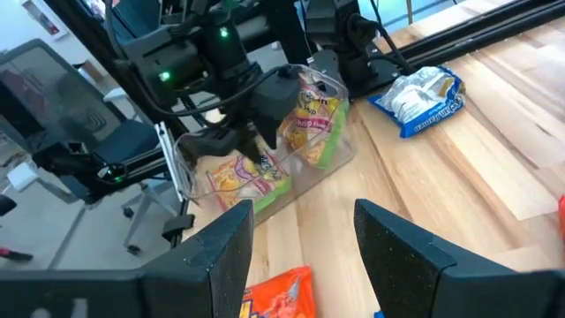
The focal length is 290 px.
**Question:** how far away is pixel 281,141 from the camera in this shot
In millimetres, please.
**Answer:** approx. 419 millimeters

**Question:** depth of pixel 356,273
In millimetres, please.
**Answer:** approx. 317 millimeters

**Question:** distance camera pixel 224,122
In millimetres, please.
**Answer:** approx. 356 millimeters

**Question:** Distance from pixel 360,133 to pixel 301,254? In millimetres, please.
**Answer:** approx. 217 millimeters

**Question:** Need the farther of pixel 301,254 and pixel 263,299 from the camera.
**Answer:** pixel 301,254

